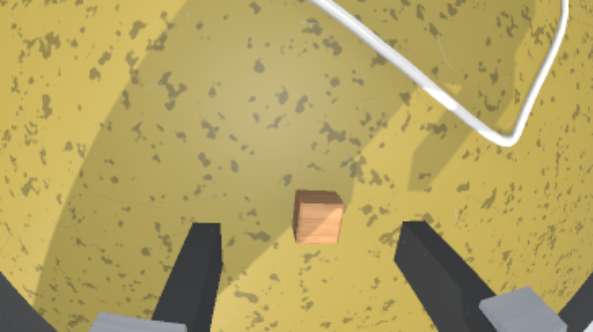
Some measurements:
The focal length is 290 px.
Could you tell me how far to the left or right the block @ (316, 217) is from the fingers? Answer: right: 0.2 cm
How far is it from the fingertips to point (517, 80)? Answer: ~14.0 cm
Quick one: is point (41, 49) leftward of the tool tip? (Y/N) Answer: Y
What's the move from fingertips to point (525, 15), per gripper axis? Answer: right: 12.8 cm, up: 10.9 cm, forward: 2.9 cm
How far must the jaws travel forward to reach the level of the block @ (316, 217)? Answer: ~0.7 cm
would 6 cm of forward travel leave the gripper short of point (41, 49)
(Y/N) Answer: N
